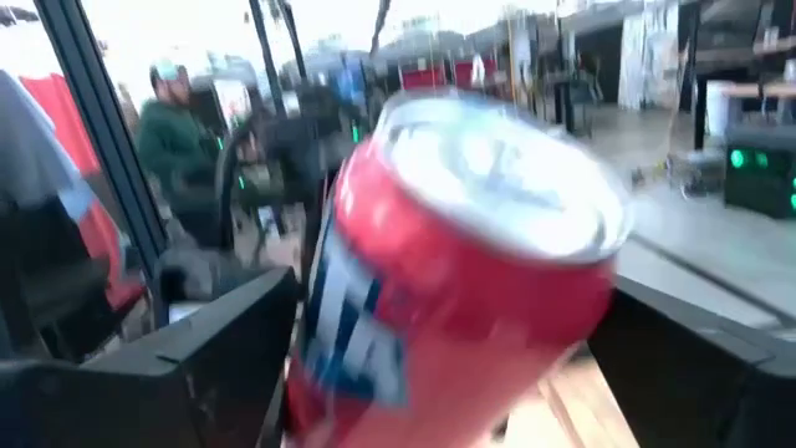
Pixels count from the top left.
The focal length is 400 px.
The lateral correction needed for the silver lid is to the right.
In the eye-in-hand camera, the up/down gap between the gripper's aim and the silver lid is 35 millimetres up.
In the gripper's camera frame, the direction toward the red can is up.
